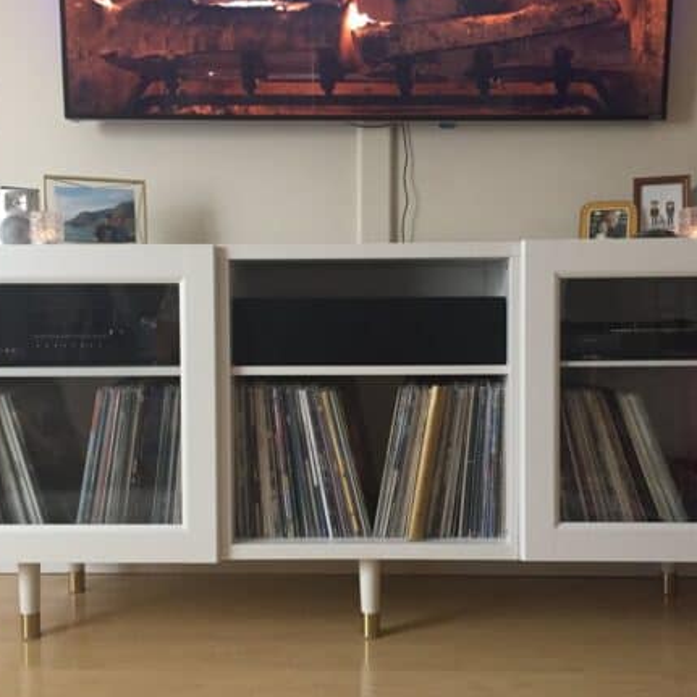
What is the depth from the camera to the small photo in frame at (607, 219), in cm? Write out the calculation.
Edges: (578, 220), (637, 218)
Real size parallel to the image plane ≈ 12.4 cm
Apparent size = √((637 - 578)² + (220 - 218)²) = 59 px
Focal length ≈ 810 px
Distance = focal length · real size / apparent size = 810 · 12.4 / 59 = 170.2 cm
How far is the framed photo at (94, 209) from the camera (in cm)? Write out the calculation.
Edges: (44, 207), (145, 207)
Real size parallel to the image plane ≈ 21.5 cm
Apparent size = 145 - 44 = 101 px
Distance = focal length · real size / apparent size = 810 · 21.5 / 101 = 172.4 cm
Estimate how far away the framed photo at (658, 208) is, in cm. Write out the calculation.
Edges: (661, 176), (661, 234)
Real size parallel to the image plane ≈ 12.5 cm
Apparent size = 234 - 176 = 58 px
Distance = focal length · real size / apparent size = 810 · 12.5 / 58 = 174.6 cm
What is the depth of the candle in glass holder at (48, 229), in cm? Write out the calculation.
Edges: (44, 209), (44, 244)
Real size parallel to the image plane ≈ 6.6 cm
Apparent size = 244 - 209 = 35 px
Distance = focal length · real size / apparent size = 810 · 6.6 / 35 = 152.7 cm
